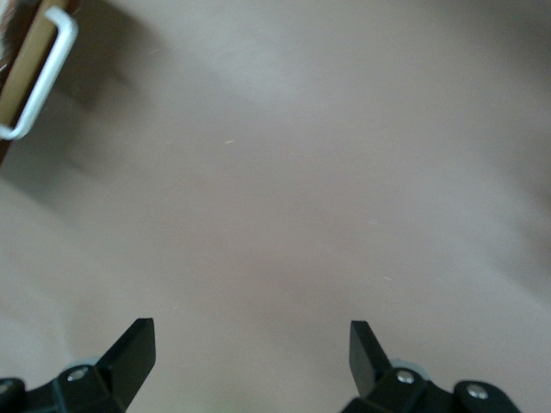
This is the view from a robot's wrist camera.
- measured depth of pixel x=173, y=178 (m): 0.561
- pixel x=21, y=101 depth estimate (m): 0.413
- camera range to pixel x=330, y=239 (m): 0.554
